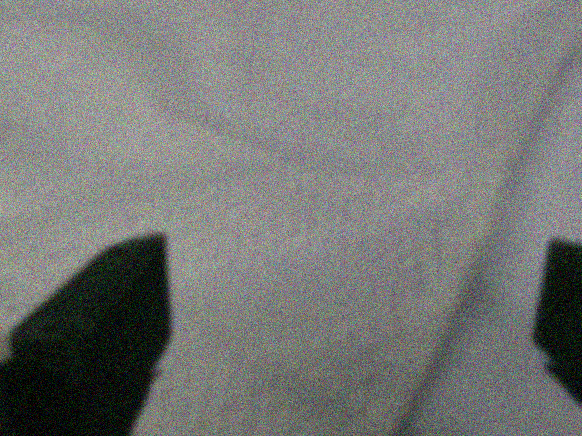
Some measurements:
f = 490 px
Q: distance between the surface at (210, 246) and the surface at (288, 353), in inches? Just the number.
2.0
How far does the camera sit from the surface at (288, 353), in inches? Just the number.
5.7
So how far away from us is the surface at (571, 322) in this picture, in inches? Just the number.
3.3
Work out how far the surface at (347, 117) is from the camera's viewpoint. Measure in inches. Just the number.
8.0
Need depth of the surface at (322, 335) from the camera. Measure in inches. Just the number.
5.9
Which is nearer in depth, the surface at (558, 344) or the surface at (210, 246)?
surface at (558, 344)
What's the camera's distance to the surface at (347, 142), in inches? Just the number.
7.7
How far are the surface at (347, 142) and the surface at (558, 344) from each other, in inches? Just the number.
4.9
